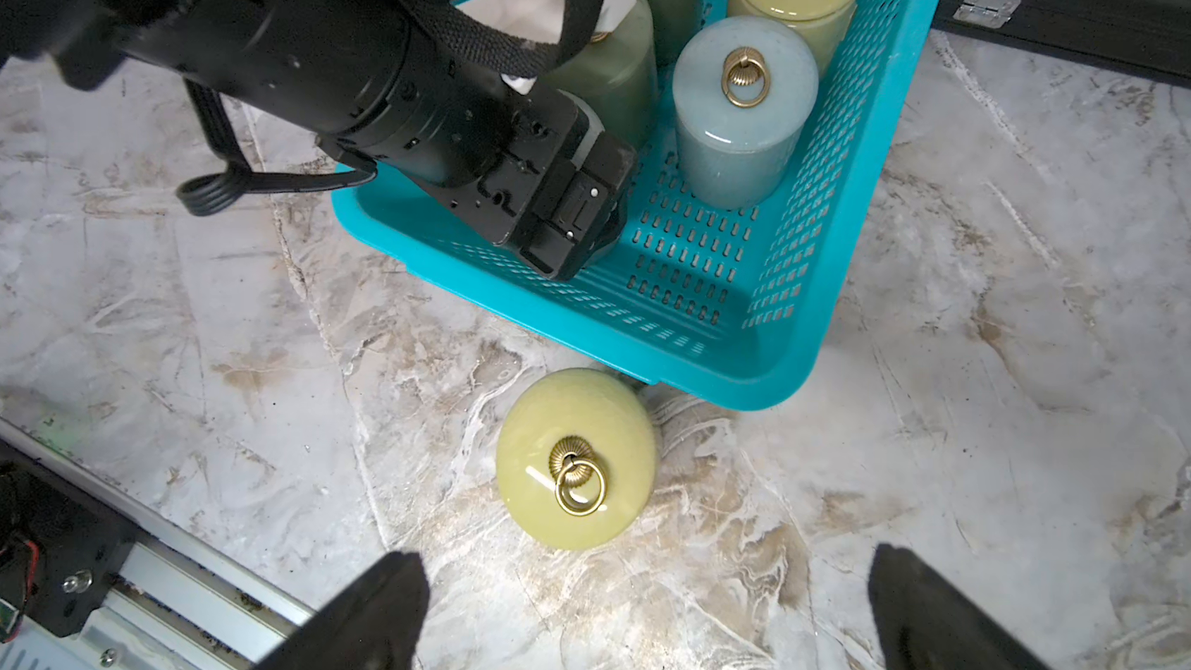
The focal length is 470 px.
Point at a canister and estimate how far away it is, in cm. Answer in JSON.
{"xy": [747, 78], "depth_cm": 25.2}
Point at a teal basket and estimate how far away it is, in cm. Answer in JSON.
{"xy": [705, 304], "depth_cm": 32.7}
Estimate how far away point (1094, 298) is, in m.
0.311
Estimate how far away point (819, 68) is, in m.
0.308
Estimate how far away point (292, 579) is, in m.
0.317
